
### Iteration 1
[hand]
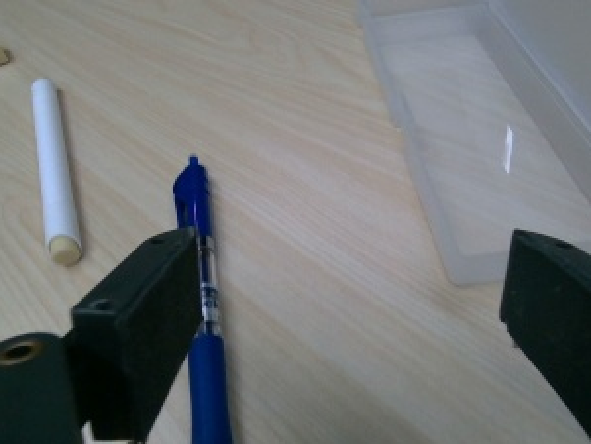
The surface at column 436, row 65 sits 0.25 meters from the camera.
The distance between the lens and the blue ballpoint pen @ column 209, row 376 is 0.14 meters.
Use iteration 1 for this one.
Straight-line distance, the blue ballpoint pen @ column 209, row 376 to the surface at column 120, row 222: 0.09 meters.
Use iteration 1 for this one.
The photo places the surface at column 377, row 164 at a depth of 0.20 meters.

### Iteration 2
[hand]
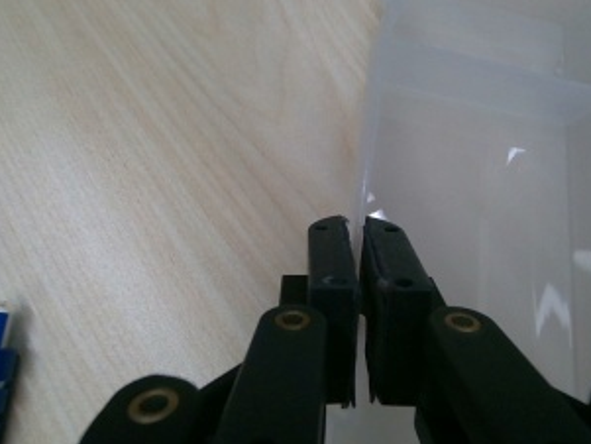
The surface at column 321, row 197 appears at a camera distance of 0.13 meters.
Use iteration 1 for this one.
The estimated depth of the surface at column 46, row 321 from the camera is 0.17 meters.
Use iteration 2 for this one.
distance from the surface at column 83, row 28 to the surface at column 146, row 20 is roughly 0.02 meters

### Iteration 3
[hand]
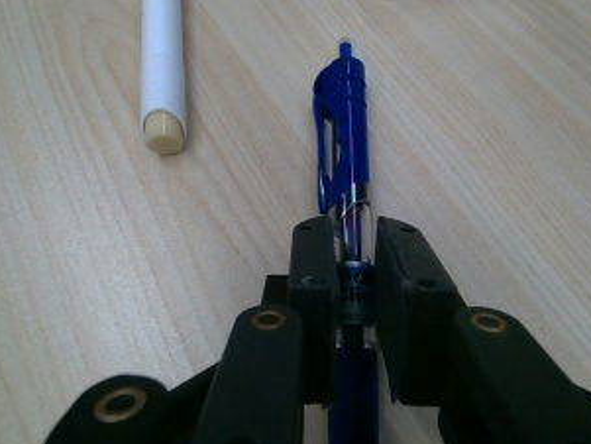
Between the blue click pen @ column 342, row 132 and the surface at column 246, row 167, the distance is 0.04 meters.
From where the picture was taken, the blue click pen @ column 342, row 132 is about 0.10 meters away.

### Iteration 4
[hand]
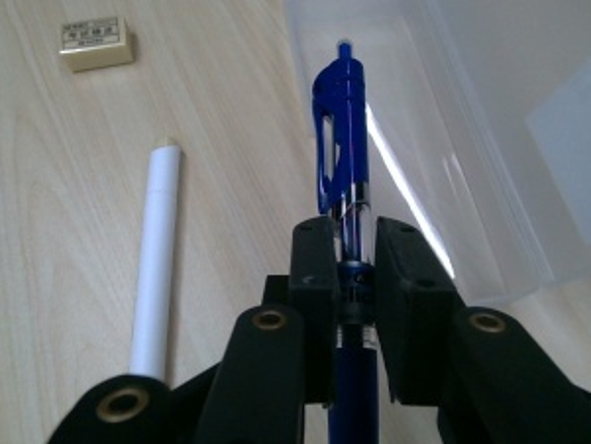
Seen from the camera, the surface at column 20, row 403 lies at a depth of 0.16 meters.
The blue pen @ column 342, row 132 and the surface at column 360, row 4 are 0.18 meters apart.
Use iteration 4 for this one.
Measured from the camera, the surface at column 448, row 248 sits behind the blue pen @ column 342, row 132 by 0.08 meters.
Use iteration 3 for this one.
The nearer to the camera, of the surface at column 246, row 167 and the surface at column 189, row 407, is the surface at column 189, row 407.

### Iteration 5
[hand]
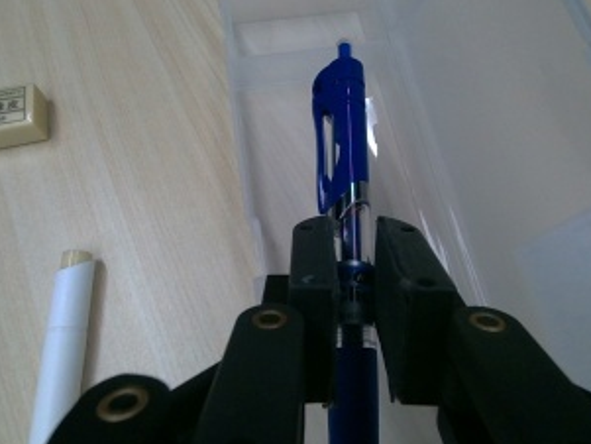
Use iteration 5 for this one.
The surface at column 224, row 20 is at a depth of 0.21 meters.
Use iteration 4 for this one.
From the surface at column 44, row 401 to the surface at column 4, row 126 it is 0.13 meters.
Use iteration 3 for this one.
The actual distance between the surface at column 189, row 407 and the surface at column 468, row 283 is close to 0.08 meters.
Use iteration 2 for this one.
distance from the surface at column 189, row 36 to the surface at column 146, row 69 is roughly 0.02 meters
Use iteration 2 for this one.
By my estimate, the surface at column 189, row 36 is 0.15 meters from the camera.
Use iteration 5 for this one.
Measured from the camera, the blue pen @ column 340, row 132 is 0.10 meters away.
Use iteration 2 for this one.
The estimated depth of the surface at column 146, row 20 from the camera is 0.15 meters.
